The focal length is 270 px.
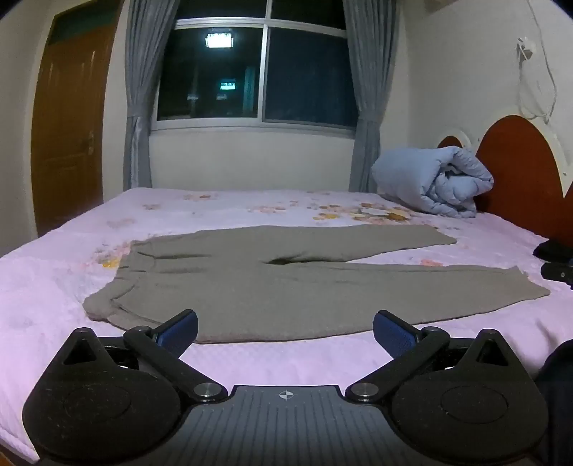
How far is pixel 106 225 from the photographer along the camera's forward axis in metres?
0.676

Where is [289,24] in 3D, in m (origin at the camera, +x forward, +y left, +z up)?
(1.559, -0.020, 1.759)

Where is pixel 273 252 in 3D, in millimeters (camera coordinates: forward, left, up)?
(506, 26, -8)

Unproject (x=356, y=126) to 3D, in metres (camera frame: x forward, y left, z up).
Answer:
(1.945, -0.561, 0.982)

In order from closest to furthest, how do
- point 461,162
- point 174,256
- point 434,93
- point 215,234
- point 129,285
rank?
point 129,285 < point 174,256 < point 215,234 < point 461,162 < point 434,93

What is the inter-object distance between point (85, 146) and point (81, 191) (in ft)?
1.172

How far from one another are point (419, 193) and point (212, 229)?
87.2cm

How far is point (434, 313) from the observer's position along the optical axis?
13.34 inches

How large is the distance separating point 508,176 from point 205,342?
1443 millimetres

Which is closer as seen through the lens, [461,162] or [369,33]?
[461,162]

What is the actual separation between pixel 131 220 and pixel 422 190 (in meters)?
1.119

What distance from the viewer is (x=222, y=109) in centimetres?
173.3

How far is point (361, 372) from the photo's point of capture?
231 millimetres

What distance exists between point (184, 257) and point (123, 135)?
5.504 feet

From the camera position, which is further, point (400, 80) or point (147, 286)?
point (400, 80)

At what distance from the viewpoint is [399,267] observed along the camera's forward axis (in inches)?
19.14

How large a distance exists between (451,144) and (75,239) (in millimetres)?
1910

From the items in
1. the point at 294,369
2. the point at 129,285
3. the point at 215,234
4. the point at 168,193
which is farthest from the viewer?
the point at 168,193

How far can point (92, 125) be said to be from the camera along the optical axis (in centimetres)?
146.2

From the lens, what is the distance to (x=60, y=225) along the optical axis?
5.319 feet

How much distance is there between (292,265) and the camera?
46.6 cm

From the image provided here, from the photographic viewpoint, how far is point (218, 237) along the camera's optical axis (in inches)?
22.72

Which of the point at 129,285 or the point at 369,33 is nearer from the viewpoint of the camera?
the point at 129,285
